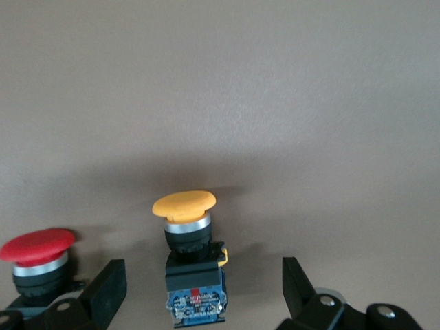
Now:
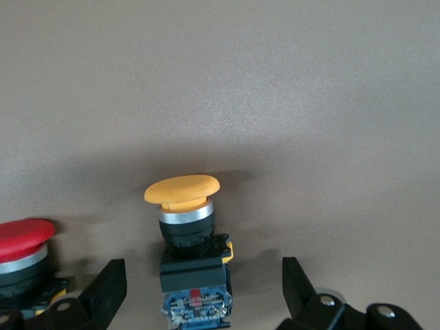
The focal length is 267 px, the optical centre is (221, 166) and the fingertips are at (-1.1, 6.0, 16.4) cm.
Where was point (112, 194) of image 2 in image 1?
[123, 207]
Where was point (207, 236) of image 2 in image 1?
[206, 243]
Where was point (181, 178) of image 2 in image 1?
[183, 194]
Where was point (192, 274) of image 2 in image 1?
[192, 276]
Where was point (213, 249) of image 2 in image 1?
[210, 254]
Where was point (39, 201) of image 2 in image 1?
[60, 213]
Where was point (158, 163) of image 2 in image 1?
[164, 178]
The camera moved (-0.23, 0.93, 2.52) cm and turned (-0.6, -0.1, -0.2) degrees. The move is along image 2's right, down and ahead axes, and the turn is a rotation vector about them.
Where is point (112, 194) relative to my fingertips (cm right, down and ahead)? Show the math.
Match in image 1: (123, 207)
Lens distortion: small
With the camera's turn undone = (123, 207) rotated by (0.6, 0.1, 0.2) degrees = (124, 204)
Disparity in x = 124 - 112 = 12 px
Pixels from centre = 124 - 221 = -97 px
Depth = (focal length · move right - pixels from centre · move ahead) / disparity = (267 · (-0.23) - (-97) · 2.52) / 12 = (-61.41 - (-244.44)) / 12 = 183.03 / 12 = 15.3 cm
Right of the camera = (x - centre x) · depth / focal length = (112 - 221) · 15.3 / 267 = -6.2 cm
Down from the camera = (y - centre y) · depth / focal length = (194 - 166) · 15.3 / 267 = 1.6 cm
From the fingertips = (right, down, depth) - fingertips = (-6.2, 1.6, 15.3) - (-1.1, 6.0, 16.4) = (-5.1, -4.4, -1.1) cm
Would the fingertips close on that exact spot? no
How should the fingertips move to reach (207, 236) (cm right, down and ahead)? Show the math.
Match in image 1: (206, 243)
Lens distortion: small
With the camera's turn undone = (206, 243) rotated by (0.6, 0.1, 0.2) degrees = (206, 240)
Disparity in y = 240 - 236 = 4 px, too small to triangulate
Estimated depth ≈ 14.5 cm
Right of the camera = (x - centre x) · depth / focal length = (207 - 221) · 14.5 / 267 = -0.8 cm
Down from the camera = (y - centre y) · depth / focal length = (236 - 166) · 14.5 / 267 = 3.8 cm
From the fingertips = (right, down, depth) - fingertips = (-0.8, 3.8, 14.5) - (-1.1, 6.0, 16.4) = (0.3, -2.2, -1.9) cm
Would the fingertips close on that exact spot? no
